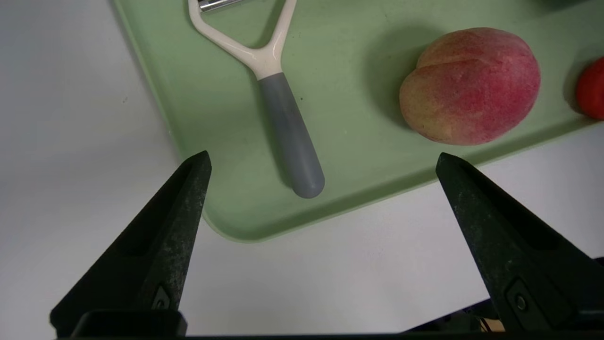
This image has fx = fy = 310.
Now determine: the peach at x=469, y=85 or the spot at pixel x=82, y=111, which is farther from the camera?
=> The spot at pixel x=82, y=111.
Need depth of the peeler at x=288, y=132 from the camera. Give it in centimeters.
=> 19.7 cm.
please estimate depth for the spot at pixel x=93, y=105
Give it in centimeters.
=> 19.4 cm.
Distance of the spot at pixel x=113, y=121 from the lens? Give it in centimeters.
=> 19.8 cm.
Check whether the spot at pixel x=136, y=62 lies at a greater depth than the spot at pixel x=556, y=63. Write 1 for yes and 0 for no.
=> 0
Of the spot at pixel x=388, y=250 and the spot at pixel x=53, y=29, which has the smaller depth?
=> The spot at pixel x=53, y=29.
